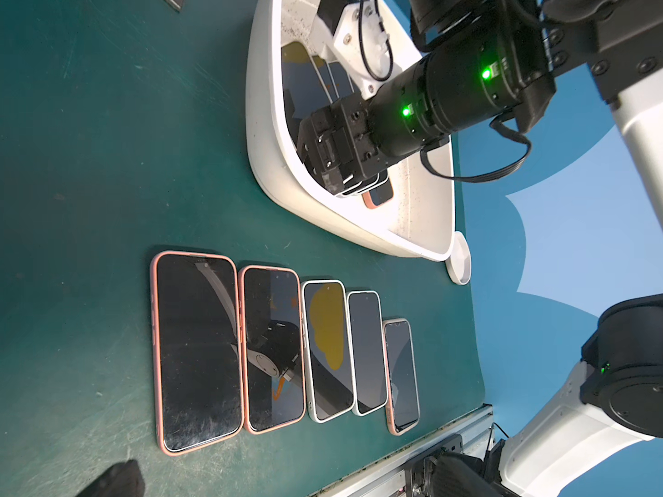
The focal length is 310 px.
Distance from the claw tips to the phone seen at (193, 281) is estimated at nineteen centimetres.
